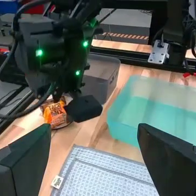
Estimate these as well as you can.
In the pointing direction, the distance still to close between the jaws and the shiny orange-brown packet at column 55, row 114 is 332 mm.
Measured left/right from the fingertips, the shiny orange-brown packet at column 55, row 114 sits 73 mm to the left.
